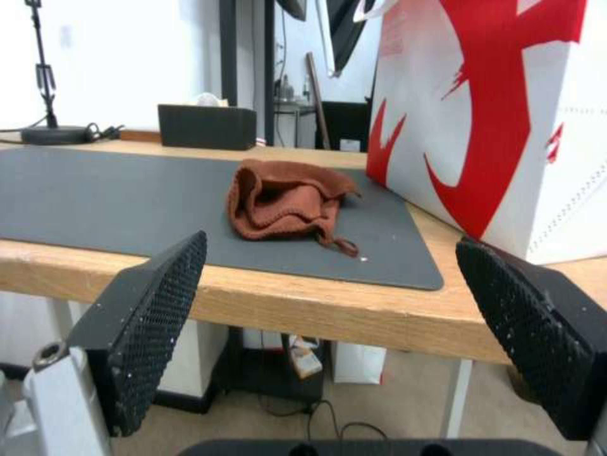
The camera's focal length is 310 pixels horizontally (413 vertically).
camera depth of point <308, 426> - 1.15 meters
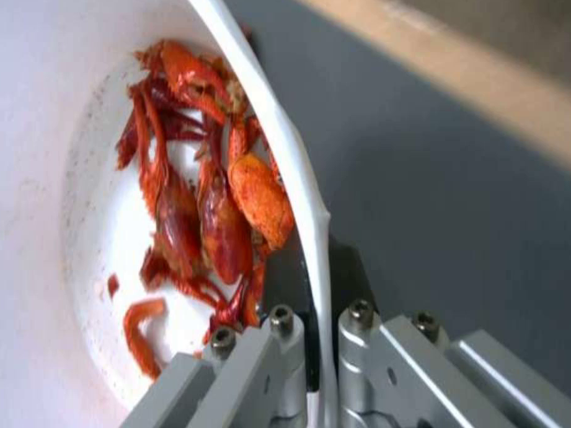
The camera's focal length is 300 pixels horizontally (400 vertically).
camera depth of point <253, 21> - 0.36 meters
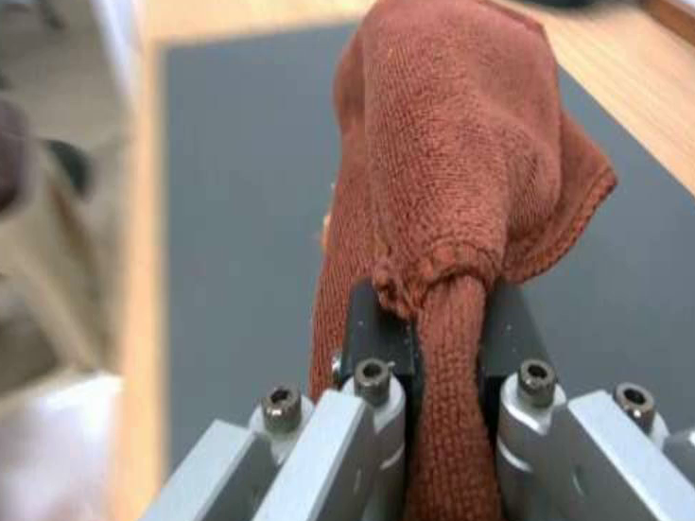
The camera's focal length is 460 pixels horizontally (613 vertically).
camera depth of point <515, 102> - 0.14 meters
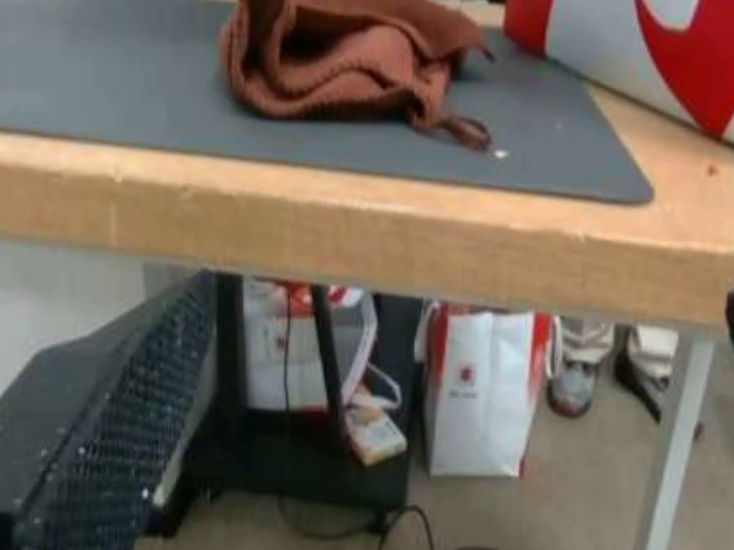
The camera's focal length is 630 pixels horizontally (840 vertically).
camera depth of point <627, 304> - 0.25 meters
